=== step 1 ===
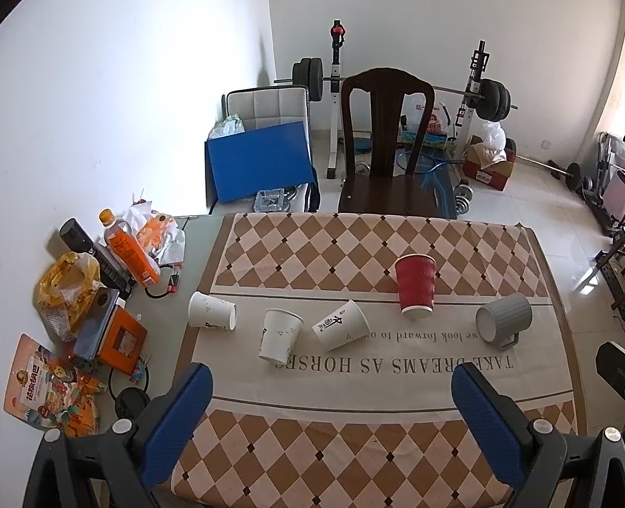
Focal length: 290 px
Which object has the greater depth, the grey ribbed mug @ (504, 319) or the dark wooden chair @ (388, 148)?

The dark wooden chair

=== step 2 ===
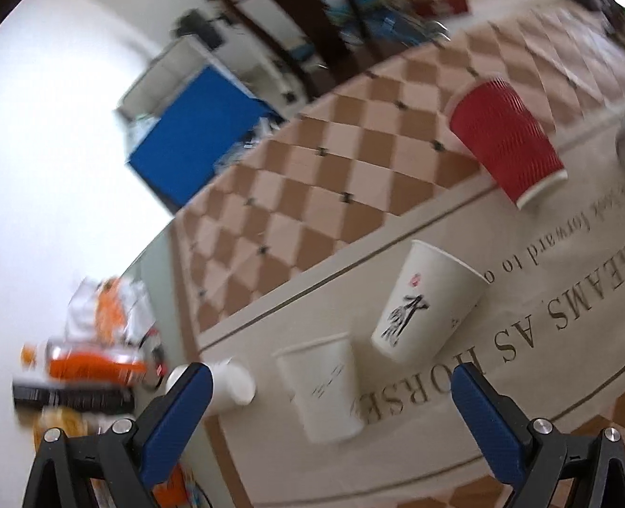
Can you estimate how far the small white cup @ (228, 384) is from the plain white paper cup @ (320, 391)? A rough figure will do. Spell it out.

One hundred seventeen millimetres

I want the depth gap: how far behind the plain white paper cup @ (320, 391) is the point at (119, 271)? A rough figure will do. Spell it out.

Four hundred four millimetres

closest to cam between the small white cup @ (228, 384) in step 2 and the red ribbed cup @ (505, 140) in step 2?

The red ribbed cup

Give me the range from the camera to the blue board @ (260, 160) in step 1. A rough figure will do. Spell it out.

One thousand two hundred twenty-eight millimetres

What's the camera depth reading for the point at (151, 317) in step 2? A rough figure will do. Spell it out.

Four hundred sixty-four millimetres

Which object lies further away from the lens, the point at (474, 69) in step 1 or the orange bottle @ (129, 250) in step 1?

The point at (474, 69) in step 1

